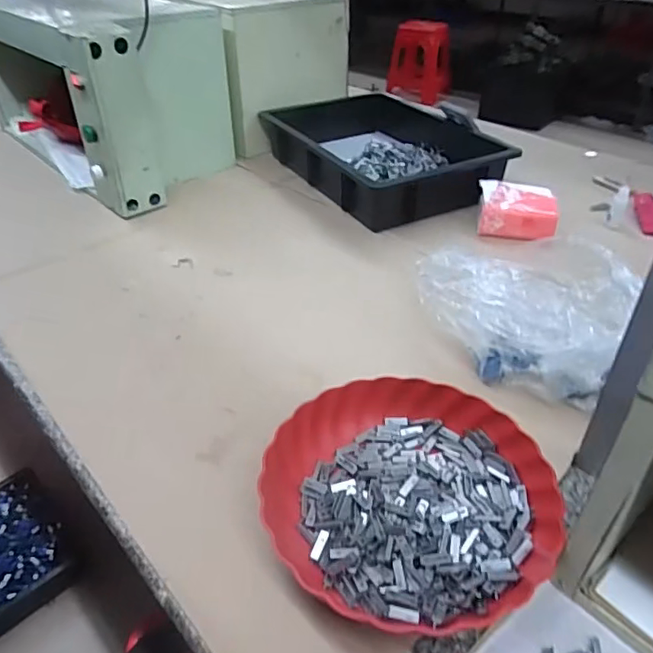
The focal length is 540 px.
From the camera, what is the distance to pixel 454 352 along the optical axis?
651mm

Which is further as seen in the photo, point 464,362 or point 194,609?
point 464,362

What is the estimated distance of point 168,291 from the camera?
768 millimetres

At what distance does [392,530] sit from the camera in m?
0.45

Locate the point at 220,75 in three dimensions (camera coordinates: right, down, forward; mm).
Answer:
(-203, -478, 1036)

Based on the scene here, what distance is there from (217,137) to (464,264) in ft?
2.16

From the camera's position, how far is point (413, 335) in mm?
678

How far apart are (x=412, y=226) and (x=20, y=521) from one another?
104.0cm

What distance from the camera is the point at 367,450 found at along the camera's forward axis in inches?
21.08

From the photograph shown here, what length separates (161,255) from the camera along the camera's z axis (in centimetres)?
85.4

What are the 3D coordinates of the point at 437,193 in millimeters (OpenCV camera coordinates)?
(184, -221, 901)

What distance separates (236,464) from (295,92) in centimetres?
90.0

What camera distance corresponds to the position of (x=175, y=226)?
0.93 meters

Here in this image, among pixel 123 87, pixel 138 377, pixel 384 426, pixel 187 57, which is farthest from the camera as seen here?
pixel 187 57

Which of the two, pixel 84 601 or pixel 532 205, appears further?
pixel 84 601

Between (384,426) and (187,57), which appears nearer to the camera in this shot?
(384,426)

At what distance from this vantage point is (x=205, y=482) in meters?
0.53

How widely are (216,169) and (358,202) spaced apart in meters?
0.38

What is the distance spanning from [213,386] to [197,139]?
2.082 feet

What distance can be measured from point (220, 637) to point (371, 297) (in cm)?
45.7

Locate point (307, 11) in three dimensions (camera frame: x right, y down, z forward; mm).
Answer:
(-38, -631, 1090)

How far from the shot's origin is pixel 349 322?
0.71 meters

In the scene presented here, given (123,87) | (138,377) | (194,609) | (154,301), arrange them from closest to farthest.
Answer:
1. (194,609)
2. (138,377)
3. (154,301)
4. (123,87)
